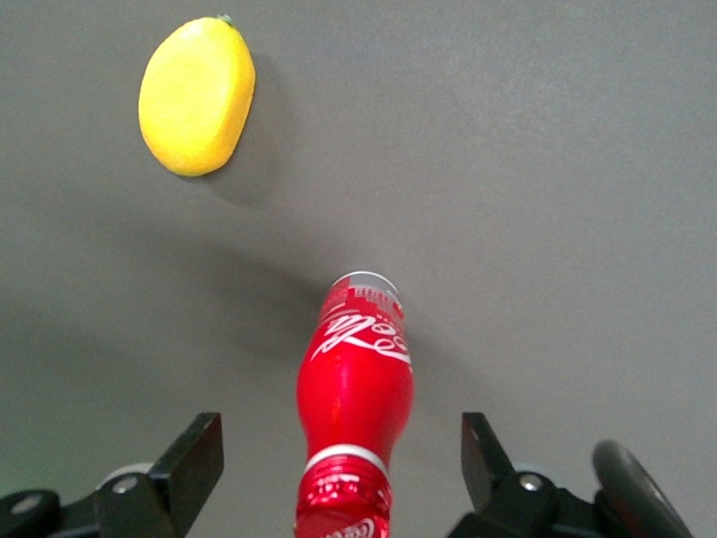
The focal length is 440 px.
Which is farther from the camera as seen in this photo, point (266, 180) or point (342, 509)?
point (266, 180)

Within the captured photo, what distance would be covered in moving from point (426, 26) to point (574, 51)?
3.28 inches

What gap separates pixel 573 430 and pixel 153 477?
0.286 metres

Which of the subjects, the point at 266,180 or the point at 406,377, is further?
the point at 266,180

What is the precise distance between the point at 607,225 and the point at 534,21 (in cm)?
12.6

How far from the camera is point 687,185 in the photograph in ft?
0.851

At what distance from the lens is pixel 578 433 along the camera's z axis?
30.4cm

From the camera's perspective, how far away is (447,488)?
316 millimetres

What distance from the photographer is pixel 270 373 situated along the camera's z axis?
0.296 m

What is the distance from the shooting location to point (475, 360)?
0.290 m

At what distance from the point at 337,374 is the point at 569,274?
0.194 metres

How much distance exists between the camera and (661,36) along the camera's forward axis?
23.9 centimetres

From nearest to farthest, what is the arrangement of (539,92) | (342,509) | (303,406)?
(342,509)
(303,406)
(539,92)

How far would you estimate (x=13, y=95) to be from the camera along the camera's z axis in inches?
10.01

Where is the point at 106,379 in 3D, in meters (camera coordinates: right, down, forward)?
(-0.172, 0.075, 0.301)

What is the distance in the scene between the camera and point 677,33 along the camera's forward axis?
238 millimetres

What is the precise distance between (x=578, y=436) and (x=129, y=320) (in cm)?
31.6

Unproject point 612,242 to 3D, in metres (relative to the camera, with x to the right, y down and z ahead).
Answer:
(0.157, -0.016, 0.269)

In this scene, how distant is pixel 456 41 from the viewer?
0.242 meters

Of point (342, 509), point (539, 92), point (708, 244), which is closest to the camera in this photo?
point (342, 509)

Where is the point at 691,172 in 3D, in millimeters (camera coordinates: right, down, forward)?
(198, -57, 258)

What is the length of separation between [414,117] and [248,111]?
0.094 m

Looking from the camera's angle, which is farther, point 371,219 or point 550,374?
point 550,374
